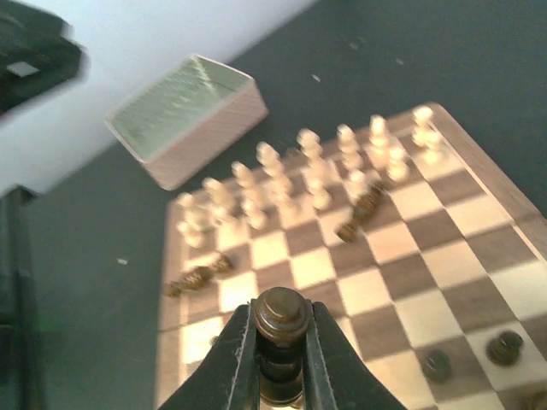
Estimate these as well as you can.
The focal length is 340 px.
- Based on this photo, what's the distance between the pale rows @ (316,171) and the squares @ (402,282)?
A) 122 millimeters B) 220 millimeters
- A
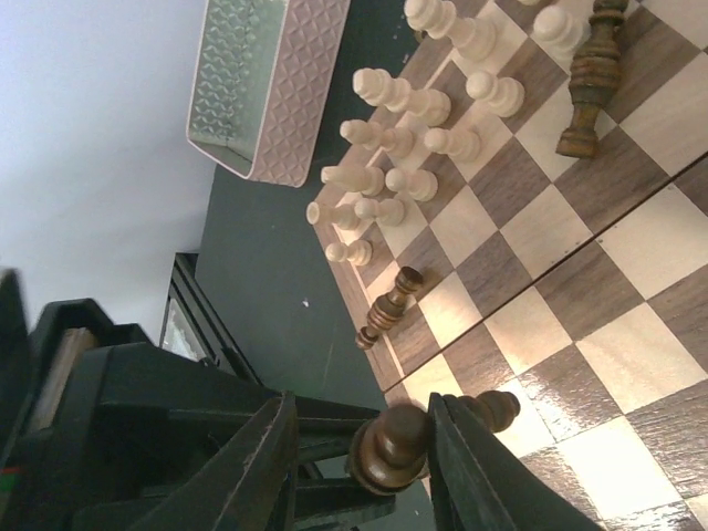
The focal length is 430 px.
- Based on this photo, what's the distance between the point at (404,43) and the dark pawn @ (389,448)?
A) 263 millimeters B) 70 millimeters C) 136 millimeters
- A
